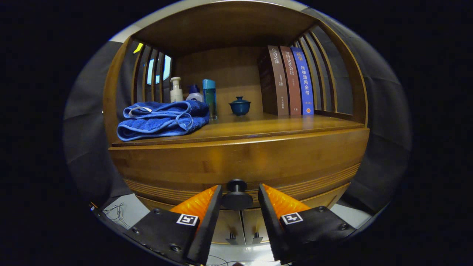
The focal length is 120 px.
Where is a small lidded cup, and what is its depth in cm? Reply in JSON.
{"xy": [239, 106], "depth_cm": 36.5}
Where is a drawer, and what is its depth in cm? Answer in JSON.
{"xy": [240, 162], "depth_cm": 13.8}
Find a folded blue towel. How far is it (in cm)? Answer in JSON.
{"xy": [162, 120], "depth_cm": 17.1}
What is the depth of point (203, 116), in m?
0.292
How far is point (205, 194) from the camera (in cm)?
11.4
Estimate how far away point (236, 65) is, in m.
0.413
